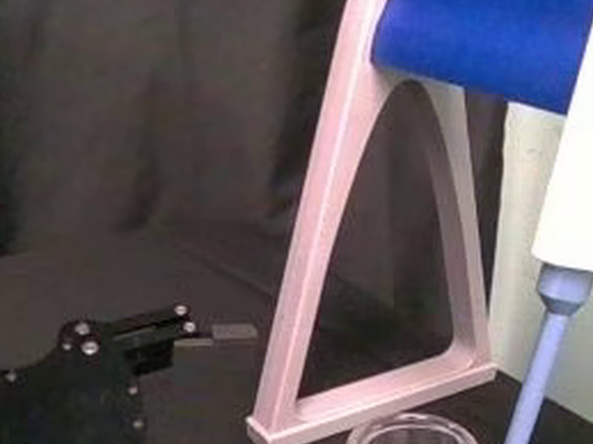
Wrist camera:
The photo places the spot at (568,81) at a depth of 339 mm.
The z-distance from the camera to the spot at (1,97) is 701 mm.
Along the camera's viewing axis, the spot at (51,399) is 313 mm out.
The spot at (504,58) has a depth from the camera of 367 mm.
From the viewpoint of this photo, the spot at (298,133) is 817 mm away.
The z-distance from the camera to the spot at (502,53) is 369 mm.
